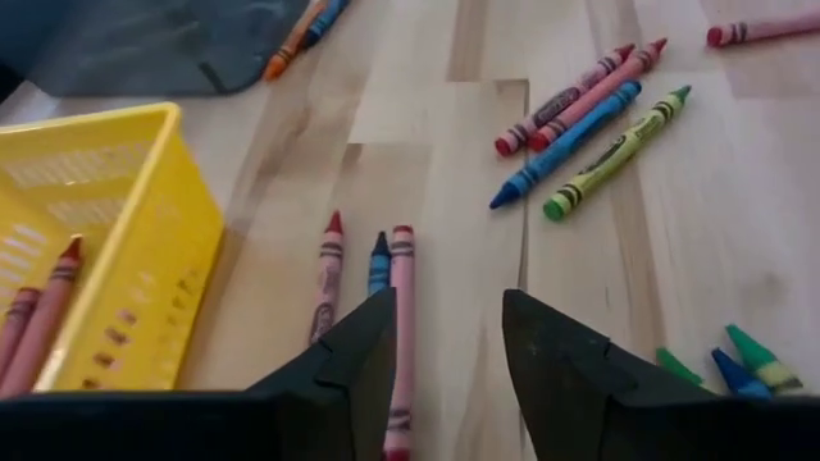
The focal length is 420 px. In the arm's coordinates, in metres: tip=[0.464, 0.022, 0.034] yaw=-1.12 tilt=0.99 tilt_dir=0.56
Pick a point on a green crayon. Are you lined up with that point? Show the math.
Green crayon: at (631, 141)
Spot straight below the gripper: (463, 357)
Error right in the picture: about 0.075 m
Error up in the picture: about 0.081 m
Picture right, in the arm's axes = (cos(yaw), sin(yaw)) = (cos(-1.12), sin(-1.12)) = (0.436, -0.900)
Picture up, in the arm's axes = (-sin(yaw), cos(yaw)) = (0.900, 0.436)
Move = error right * picture right + error up * picture up = 0.075 * (0.436, -0.900) + 0.081 * (0.900, 0.436) = (0.106, -0.032) m
New position = tip + move = (0.464, 0.022) + (0.106, -0.032) = (0.570, -0.010) m
Distance to move = sqrt(0.106^2 + (-0.032)^2) = 0.111 m
Lined up (within 0.02 m)? 0.111 >= 0.02, so no
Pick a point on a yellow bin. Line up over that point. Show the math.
Yellow bin: at (100, 179)
Spot straight below the gripper: (463, 357)
Error right in the picture: about -0.146 m
Error up in the picture: about 0.072 m
Picture right, in the arm's axes = (cos(yaw), sin(yaw)) = (cos(-1.12), sin(-1.12)) = (0.436, -0.900)
Picture up, in the arm's axes = (-sin(yaw), cos(yaw)) = (0.900, 0.436)
Move = error right * picture right + error up * picture up = -0.146 * (0.436, -0.900) + 0.072 * (0.900, 0.436) = (0.001, 0.163) m
New position = tip + move = (0.464, 0.022) + (0.001, 0.163) = (0.465, 0.185) m
Distance to move = sqrt(0.001^2 + 0.163^2) = 0.163 m
Lined up before moving (within 0.02 m)? 0.163 >= 0.02, so no
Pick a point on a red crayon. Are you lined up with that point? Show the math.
Red crayon: at (645, 58)
Spot straight below the gripper: (463, 357)
Error right in the picture: about 0.095 m
Error up in the picture: about 0.133 m
Picture right, in the arm's axes = (cos(yaw), sin(yaw)) = (cos(-1.12), sin(-1.12)) = (0.436, -0.900)
Picture up, in the arm's axes = (-sin(yaw), cos(yaw)) = (0.900, 0.436)
Move = error right * picture right + error up * picture up = 0.095 * (0.436, -0.900) + 0.133 * (0.900, 0.436) = (0.161, -0.028) m
New position = tip + move = (0.464, 0.022) + (0.161, -0.028) = (0.625, -0.006) m
Distance to move = sqrt(0.161^2 + (-0.028)^2) = 0.163 m
Lined up (within 0.02 m)? 0.163 >= 0.02, so no
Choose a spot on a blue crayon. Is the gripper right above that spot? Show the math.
Blue crayon: at (547, 160)
Spot straight below the gripper: (463, 357)
Error right in the picture: about 0.041 m
Error up in the picture: about 0.077 m
Picture right, in the arm's axes = (cos(yaw), sin(yaw)) = (cos(-1.12), sin(-1.12)) = (0.436, -0.900)
Picture up, in the arm's axes = (-sin(yaw), cos(yaw)) = (0.900, 0.436)
Move = error right * picture right + error up * picture up = 0.041 * (0.436, -0.900) + 0.077 * (0.900, 0.436) = (0.087, -0.003) m
New position = tip + move = (0.464, 0.022) + (0.087, -0.003) = (0.551, 0.019) m
Distance to move = sqrt(0.087^2 + (-0.003)^2) = 0.087 m
Lined up (within 0.02 m)? 0.087 >= 0.02, so no
